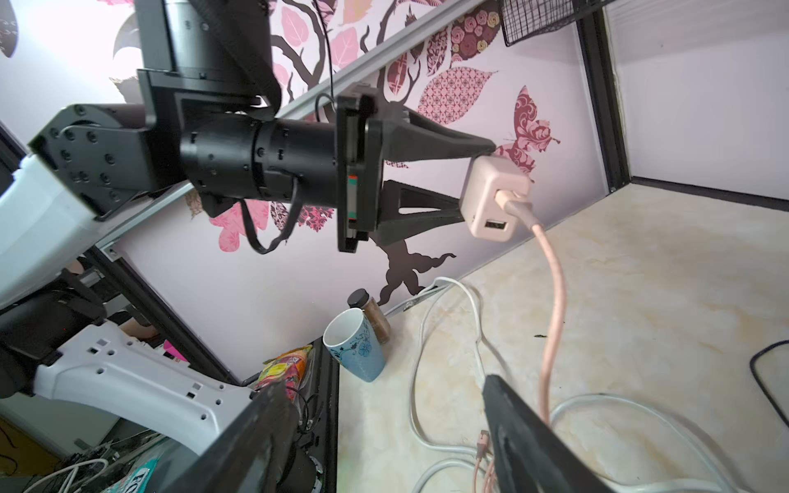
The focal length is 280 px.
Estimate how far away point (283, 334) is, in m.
0.669
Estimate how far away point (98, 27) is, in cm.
45.2
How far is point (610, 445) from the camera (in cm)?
27.4
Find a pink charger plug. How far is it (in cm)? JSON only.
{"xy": [494, 173], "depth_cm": 17.0}
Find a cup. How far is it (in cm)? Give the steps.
Pixel: (349, 343)
Opposite edges: (337, 359), (374, 335)
Size in the image = sqrt((374 - 337)^2 + (359 - 335)^2) = 44 px
Real size ≈ 7.0 cm
Depth = focal length * real size / size in the image = 280 * 7.0 / 44 = 44.5 cm
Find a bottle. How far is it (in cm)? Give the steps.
Pixel: (360, 300)
Opposite edges: (353, 292), (389, 336)
Size in the image = sqrt((389 - 353)^2 + (336 - 292)^2) = 57 px
Real size ≈ 11.1 cm
Depth = focal length * real size / size in the image = 280 * 11.1 / 57 = 54.5 cm
